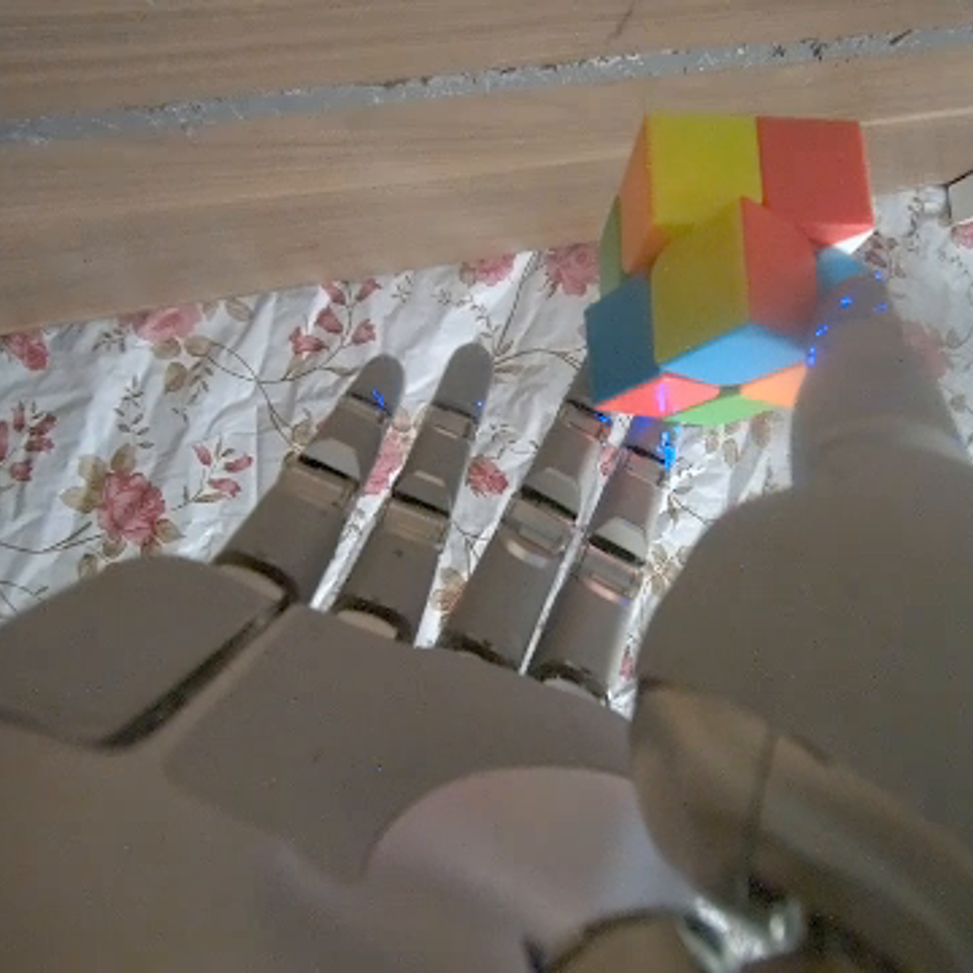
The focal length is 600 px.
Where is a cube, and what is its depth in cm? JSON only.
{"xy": [733, 274], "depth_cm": 11.5}
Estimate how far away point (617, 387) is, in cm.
14.0
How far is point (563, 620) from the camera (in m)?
0.131
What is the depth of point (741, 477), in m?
0.606
